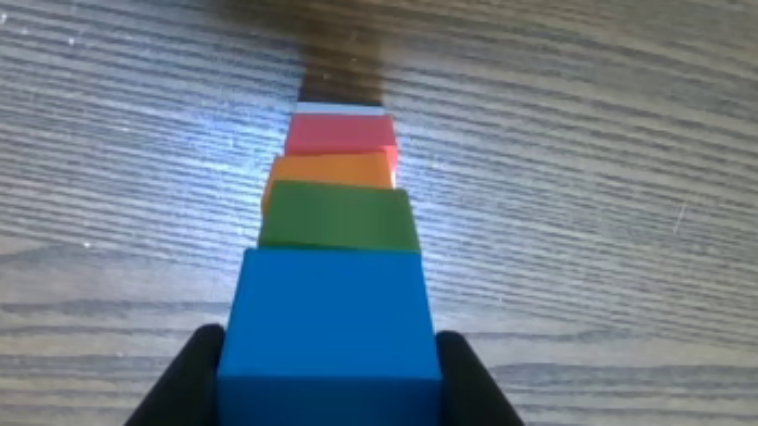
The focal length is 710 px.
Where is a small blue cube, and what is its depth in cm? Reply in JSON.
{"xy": [331, 359], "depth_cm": 8.3}
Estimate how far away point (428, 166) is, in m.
0.216
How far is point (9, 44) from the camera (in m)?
0.208
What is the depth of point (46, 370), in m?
0.245
